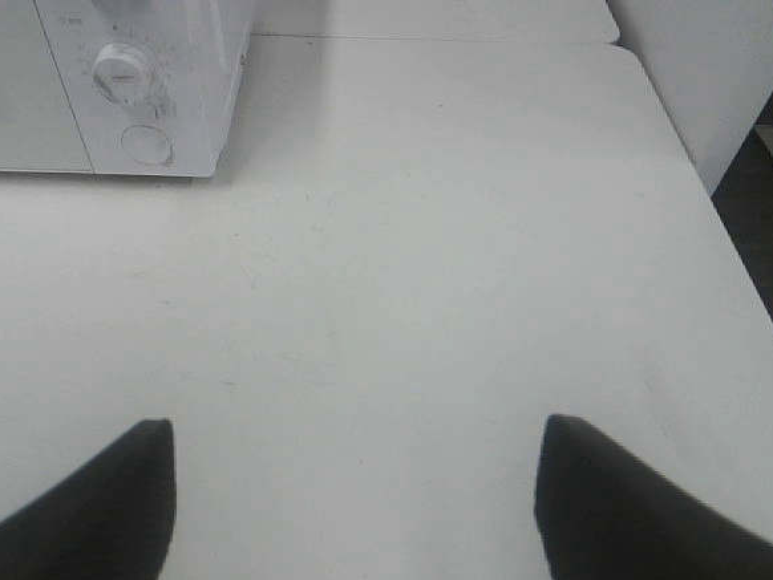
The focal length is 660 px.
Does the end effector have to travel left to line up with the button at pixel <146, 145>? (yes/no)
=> yes
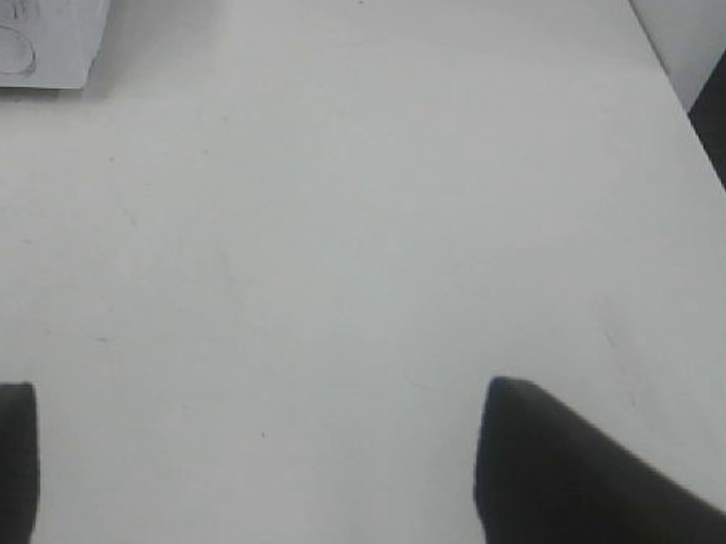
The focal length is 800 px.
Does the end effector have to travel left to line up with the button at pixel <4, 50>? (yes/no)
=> yes
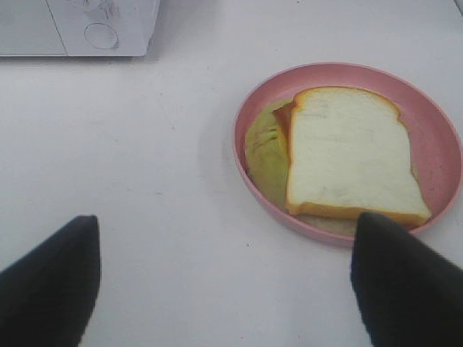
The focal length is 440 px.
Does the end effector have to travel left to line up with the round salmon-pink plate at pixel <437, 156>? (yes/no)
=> no
